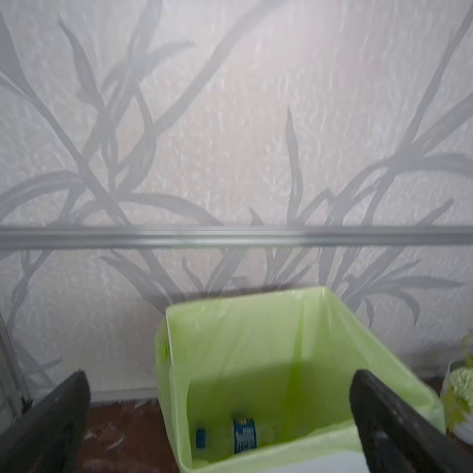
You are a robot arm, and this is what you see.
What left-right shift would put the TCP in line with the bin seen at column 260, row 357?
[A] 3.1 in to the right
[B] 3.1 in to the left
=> A
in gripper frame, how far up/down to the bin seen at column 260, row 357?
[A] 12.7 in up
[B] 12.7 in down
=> B
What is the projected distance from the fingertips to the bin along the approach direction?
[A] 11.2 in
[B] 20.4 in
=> A
